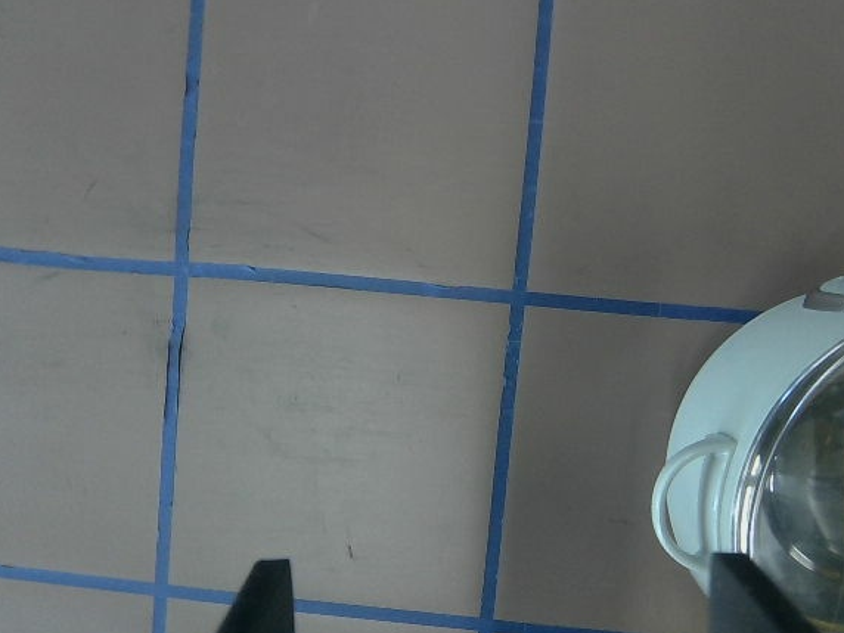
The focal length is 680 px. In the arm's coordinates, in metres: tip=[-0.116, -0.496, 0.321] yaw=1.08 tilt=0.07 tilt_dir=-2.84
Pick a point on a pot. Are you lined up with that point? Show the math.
Pot: pixel (726, 397)
Where the gripper would land: (482, 381)
Gap right in the picture ≈ 0.138 m
Gap up in the picture ≈ 0.001 m
Picture right, in the arm's axes = (cos(yaw), sin(yaw)) = (cos(1.08), sin(1.08)) = (0.471, 0.882)
Picture up, in the arm's axes = (-sin(yaw), cos(yaw)) = (-0.882, 0.471)
Move = gap right × picture right + gap up × picture up = 0.138 × (0.471, 0.882) + 0.001 × (-0.882, 0.471) = (0.064, 0.122) m
Goal = tip + move = (-0.116, -0.496) + (0.064, 0.122) = (-0.052, -0.374) m
Distance to move = √(0.064² + 0.122²) = 0.138 m
Lined up (within 0.02 m)? 0.138 ≥ 0.02, so no
